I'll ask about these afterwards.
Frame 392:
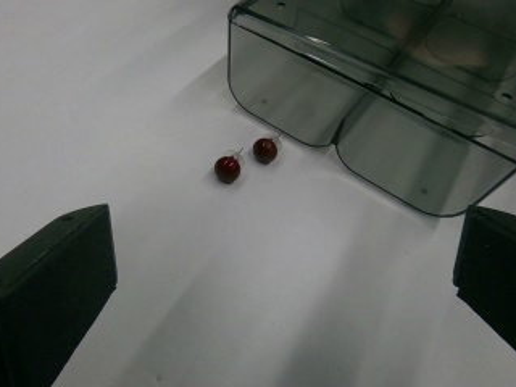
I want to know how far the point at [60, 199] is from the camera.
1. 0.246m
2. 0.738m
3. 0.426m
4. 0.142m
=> 4
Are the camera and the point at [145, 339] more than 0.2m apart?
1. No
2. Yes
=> 1
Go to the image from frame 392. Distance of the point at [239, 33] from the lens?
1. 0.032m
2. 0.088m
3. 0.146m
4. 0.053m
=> 3
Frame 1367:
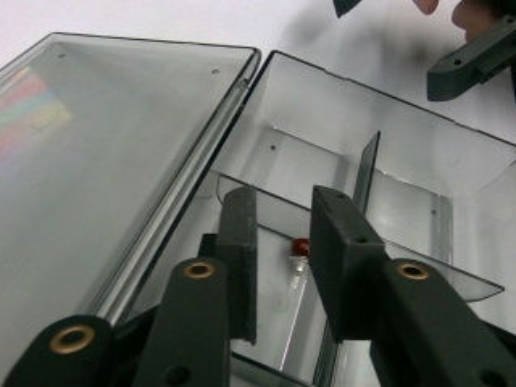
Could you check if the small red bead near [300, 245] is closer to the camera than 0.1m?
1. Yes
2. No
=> 2
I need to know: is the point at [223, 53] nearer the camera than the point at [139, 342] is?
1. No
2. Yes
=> 1
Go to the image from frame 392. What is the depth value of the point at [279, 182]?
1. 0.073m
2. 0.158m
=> 2
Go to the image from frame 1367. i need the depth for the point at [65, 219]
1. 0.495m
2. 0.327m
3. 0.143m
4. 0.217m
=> 3
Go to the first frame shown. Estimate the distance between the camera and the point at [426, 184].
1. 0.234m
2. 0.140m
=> 2
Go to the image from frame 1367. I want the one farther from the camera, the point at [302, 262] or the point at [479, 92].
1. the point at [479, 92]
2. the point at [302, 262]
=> 1
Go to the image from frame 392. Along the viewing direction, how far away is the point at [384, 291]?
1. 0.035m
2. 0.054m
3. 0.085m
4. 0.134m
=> 4
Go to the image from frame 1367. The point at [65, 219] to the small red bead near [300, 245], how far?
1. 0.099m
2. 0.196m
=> 1
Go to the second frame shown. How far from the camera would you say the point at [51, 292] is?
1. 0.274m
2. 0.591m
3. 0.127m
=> 3
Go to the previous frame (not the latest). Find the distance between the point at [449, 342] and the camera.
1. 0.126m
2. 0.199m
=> 1
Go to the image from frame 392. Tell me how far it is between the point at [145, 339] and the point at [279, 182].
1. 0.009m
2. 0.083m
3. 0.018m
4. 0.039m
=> 2
